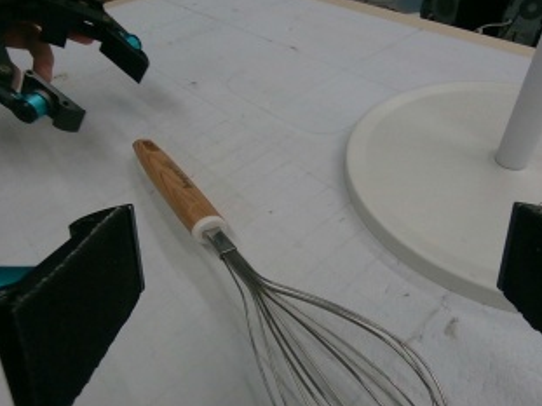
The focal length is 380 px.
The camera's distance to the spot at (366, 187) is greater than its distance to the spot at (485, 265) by 47 millimetres.
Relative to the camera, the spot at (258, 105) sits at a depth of 333 millimetres.
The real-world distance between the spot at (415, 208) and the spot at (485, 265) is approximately 48 millimetres.
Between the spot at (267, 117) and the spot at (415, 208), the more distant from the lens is the spot at (267, 117).
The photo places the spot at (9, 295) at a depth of 55 millimetres.
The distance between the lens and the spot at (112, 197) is 264 millimetres.
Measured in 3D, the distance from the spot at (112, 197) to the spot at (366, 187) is 172 millimetres.
